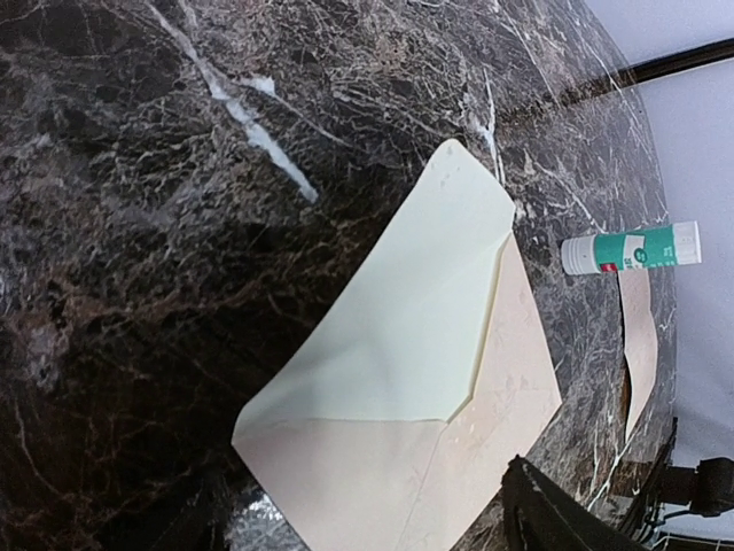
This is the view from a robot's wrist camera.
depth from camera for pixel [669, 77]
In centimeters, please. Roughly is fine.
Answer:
Approximately 58 centimeters
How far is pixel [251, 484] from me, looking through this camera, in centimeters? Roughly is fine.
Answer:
Approximately 10 centimeters
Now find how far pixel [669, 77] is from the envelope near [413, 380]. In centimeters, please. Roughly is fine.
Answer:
Approximately 90 centimeters
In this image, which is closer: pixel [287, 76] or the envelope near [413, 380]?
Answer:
Pixel [287, 76]
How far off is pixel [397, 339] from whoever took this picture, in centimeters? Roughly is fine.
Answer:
Approximately 14 centimeters
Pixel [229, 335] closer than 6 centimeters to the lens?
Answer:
Nope
